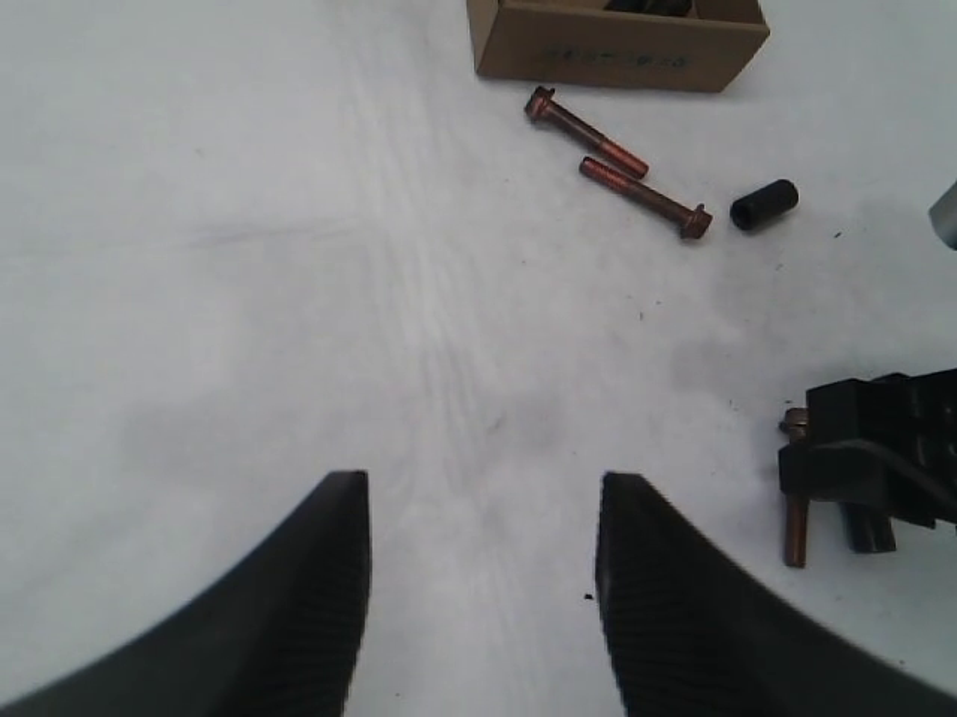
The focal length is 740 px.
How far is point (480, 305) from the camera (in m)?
0.355
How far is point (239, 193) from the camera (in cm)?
34.5
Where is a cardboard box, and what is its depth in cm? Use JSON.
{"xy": [546, 41], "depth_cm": 37.9}
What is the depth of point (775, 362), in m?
0.384
